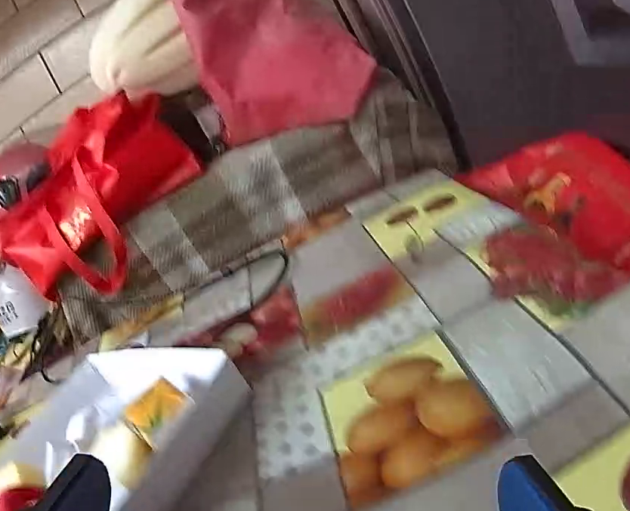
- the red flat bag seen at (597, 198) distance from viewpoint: 53.5cm
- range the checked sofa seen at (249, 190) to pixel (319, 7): 32.8cm
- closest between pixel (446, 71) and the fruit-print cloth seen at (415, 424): The fruit-print cloth seen at (415, 424)
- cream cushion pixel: (140, 39)
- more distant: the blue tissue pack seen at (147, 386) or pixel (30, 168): Not in this picture
